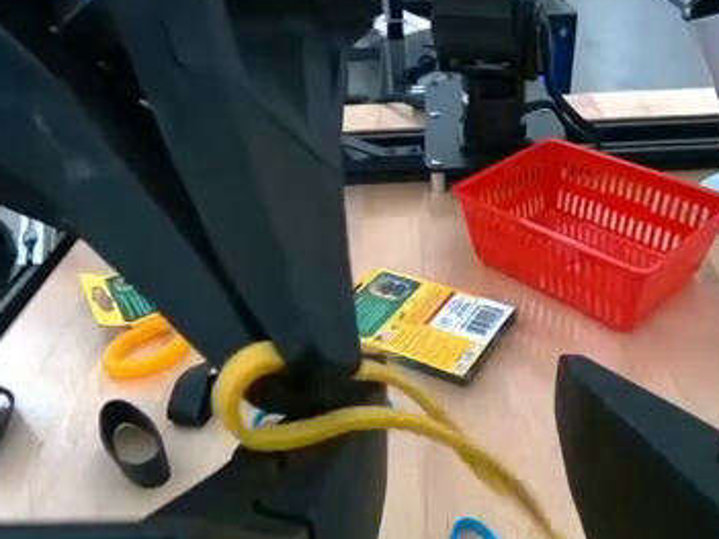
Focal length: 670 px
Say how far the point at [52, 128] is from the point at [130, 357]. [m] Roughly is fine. 0.35
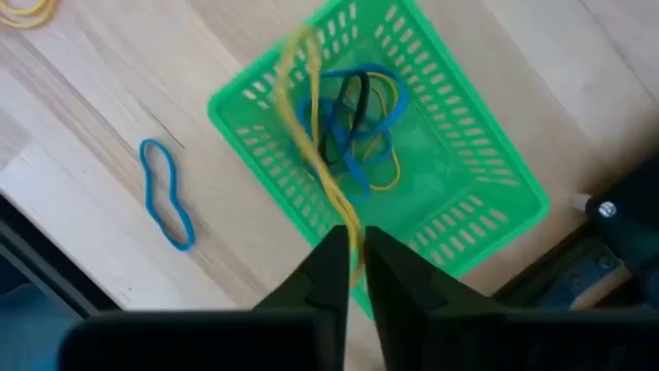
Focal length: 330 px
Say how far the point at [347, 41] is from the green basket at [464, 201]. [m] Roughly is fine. 0.13
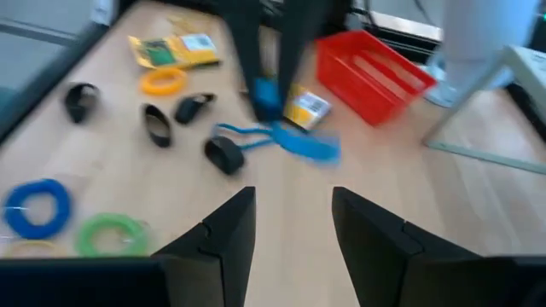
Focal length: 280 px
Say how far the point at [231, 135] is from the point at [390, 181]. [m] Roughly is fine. 0.20
